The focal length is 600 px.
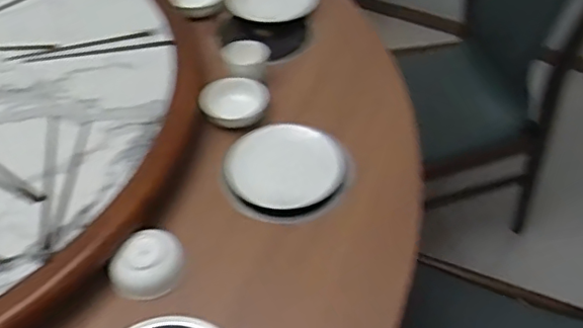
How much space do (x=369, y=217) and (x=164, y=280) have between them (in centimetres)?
38.8

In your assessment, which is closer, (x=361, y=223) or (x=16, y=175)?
(x=16, y=175)

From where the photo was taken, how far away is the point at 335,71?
119.4cm

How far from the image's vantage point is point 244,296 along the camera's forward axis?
1068 millimetres

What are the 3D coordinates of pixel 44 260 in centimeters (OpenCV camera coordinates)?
(-35.6, 13.9, 85.9)

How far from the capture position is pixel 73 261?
0.881 m

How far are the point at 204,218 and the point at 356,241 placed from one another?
27.7 centimetres

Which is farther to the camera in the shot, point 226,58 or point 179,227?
point 226,58

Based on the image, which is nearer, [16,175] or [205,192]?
[16,175]

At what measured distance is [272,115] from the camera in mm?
1216

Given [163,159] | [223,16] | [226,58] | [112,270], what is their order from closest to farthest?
[112,270], [163,159], [226,58], [223,16]

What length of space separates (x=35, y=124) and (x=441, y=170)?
4.012ft

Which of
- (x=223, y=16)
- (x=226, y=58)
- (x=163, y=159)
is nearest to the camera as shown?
(x=163, y=159)

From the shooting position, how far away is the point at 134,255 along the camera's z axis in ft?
2.943

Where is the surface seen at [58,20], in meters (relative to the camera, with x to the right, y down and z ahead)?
(-0.496, -0.304, 1.269)

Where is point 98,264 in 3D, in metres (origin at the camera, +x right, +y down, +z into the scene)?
(-0.292, 0.153, 0.906)

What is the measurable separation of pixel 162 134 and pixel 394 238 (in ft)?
1.475

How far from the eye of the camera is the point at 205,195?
1.085 meters

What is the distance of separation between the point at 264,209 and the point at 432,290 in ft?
1.357

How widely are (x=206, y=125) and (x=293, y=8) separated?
0.439 metres

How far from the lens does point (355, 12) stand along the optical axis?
1.358 m

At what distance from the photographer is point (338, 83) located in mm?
1175

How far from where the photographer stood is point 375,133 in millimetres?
1116
